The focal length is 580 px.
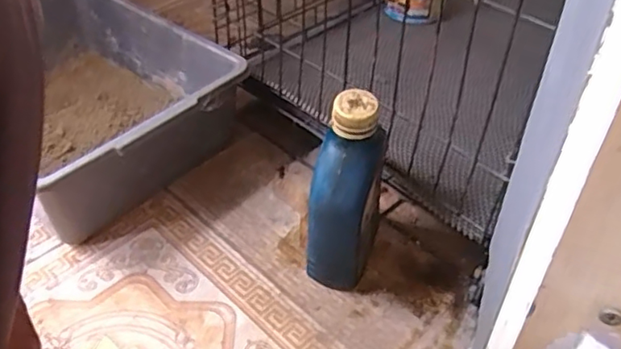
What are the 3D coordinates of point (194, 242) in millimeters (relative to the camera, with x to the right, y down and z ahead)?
(-134, 78, 661)

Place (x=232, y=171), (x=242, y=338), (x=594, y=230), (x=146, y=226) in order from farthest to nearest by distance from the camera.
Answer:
(x=232, y=171)
(x=146, y=226)
(x=242, y=338)
(x=594, y=230)

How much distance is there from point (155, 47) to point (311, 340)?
1.595ft

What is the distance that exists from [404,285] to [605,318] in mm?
345

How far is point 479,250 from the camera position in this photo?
0.640m

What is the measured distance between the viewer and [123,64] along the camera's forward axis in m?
0.915

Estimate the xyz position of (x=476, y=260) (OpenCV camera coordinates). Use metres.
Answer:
(0.179, 0.093, 0.636)

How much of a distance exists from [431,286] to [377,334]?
85mm

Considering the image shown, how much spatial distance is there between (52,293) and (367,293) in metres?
0.336

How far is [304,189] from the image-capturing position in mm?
722

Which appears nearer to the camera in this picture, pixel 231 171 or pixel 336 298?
pixel 336 298

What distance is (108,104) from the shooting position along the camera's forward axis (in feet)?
2.745

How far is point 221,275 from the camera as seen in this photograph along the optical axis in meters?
0.627

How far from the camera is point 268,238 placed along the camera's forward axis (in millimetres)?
664

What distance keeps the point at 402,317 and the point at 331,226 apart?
0.125 m

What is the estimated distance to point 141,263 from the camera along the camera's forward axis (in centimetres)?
63.6

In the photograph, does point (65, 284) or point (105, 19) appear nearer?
point (65, 284)

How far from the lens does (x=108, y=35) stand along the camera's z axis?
2.945 feet

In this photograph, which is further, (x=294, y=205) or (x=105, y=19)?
(x=105, y=19)

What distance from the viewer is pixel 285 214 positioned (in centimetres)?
69.5

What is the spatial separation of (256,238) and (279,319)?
0.112 metres

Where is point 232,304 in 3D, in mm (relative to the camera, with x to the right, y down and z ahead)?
(-82, 135, 600)

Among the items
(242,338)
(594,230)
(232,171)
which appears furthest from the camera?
(232,171)
